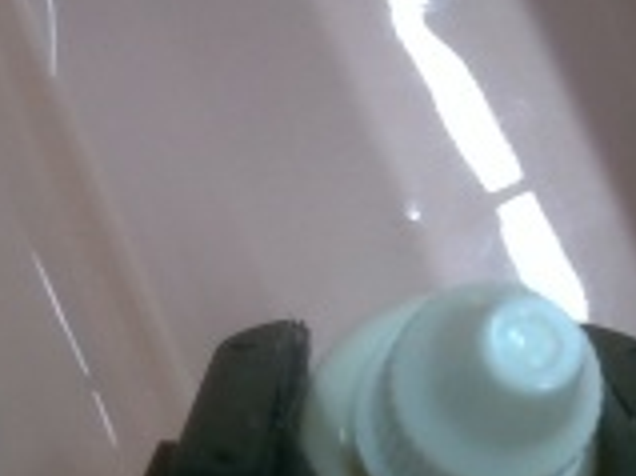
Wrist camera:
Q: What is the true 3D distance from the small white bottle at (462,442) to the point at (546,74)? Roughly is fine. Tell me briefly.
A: Approximately 6 inches.
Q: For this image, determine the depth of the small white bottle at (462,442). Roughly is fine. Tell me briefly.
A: It's about 3 inches away.
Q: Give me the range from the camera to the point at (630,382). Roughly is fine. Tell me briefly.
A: 3 inches from the camera.
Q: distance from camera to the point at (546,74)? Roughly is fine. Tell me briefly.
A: Maybe 9 inches.
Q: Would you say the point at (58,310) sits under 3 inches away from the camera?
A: No
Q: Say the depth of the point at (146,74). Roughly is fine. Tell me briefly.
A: Approximately 9 inches.
